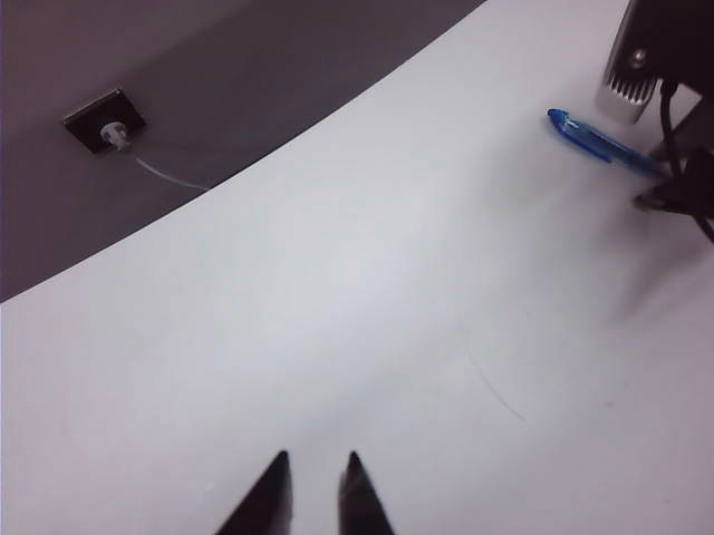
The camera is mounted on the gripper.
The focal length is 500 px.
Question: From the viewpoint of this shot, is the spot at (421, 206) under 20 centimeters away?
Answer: No.

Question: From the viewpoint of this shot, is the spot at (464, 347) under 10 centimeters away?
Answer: No.

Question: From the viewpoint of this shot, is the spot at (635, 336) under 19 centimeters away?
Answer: No.

